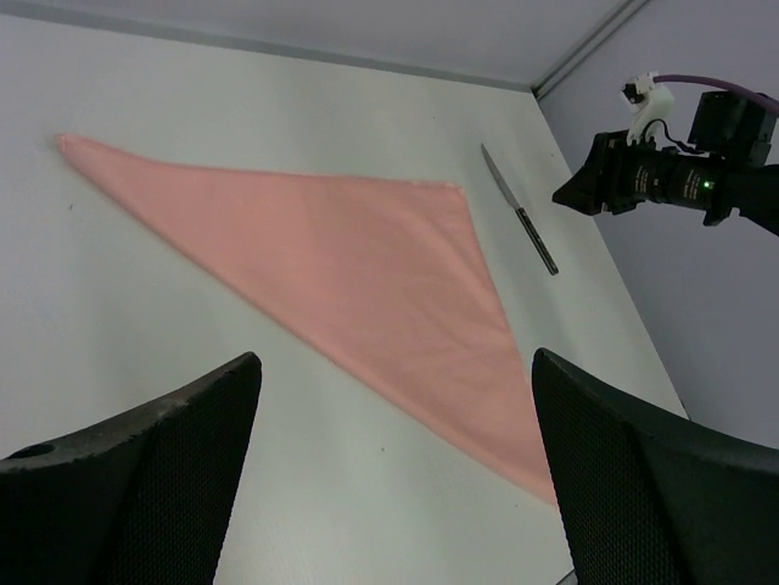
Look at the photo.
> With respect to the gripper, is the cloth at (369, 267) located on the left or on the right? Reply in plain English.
With respect to the fingers, the cloth at (369, 267) is located on the left.
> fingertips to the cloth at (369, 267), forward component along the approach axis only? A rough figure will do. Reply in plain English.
The axial distance from the jaws to the cloth at (369, 267) is 0.30 m.
